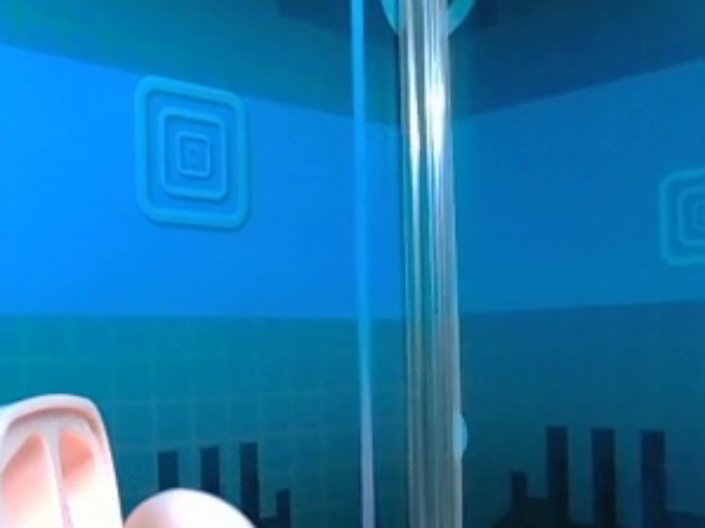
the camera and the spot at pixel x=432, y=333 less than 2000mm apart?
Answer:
Yes.
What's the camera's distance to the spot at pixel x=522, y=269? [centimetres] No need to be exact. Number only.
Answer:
89
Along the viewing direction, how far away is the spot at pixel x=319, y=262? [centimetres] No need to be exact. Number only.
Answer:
85
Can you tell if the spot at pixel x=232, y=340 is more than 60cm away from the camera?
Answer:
Yes.
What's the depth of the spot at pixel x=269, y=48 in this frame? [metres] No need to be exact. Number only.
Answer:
0.83
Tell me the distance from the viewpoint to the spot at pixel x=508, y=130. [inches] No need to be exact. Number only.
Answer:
36
